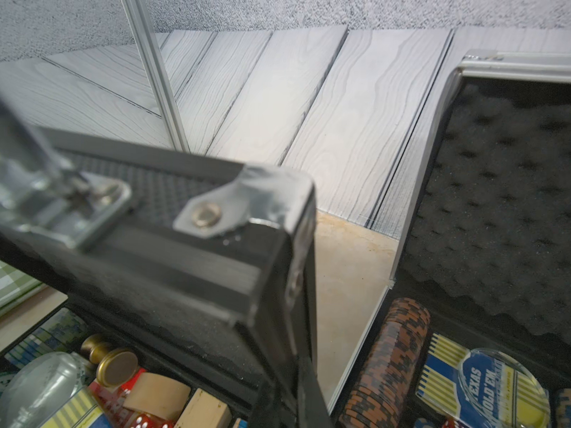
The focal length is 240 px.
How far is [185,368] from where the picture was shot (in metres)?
0.201

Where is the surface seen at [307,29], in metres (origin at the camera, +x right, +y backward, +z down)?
(0.043, -0.474, -0.331)

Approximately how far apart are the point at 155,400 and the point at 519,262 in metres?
0.300

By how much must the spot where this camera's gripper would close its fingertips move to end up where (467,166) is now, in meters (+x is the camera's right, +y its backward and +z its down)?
(0.125, -0.073, -0.085)

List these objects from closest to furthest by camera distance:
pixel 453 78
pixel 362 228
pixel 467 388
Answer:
pixel 453 78
pixel 467 388
pixel 362 228

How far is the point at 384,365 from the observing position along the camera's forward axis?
19.6 cm

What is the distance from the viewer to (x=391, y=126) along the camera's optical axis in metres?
0.388

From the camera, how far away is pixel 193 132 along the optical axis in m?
0.560

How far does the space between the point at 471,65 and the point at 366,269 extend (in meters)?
0.233

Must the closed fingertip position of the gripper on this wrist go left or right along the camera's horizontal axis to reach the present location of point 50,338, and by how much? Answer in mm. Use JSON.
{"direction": "left", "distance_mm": 212}

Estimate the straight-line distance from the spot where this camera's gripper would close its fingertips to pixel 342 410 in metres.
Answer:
0.129

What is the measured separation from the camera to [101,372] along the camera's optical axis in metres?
0.189

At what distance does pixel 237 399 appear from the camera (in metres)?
0.184

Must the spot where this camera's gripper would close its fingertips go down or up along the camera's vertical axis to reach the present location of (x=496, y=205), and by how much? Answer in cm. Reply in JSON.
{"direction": "up", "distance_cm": 6.0}

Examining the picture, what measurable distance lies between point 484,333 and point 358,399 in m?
0.136

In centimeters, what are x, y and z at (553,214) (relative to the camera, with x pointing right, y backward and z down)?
(17.5, -15.2, 0.0)

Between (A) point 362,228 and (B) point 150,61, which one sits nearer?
(A) point 362,228

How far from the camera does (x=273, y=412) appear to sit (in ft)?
0.211

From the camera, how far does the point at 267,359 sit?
0.062 meters

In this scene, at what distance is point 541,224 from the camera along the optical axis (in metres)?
0.159

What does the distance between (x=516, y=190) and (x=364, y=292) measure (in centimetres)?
18.0

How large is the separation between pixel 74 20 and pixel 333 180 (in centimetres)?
48.4

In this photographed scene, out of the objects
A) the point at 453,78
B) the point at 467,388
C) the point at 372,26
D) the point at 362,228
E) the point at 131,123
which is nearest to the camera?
the point at 453,78

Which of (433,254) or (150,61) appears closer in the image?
(433,254)

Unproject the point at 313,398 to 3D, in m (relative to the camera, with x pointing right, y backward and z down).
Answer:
(0.008, -0.069, 0.051)

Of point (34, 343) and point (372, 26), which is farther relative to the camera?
point (372, 26)

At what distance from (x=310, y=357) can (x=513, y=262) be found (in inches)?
7.24
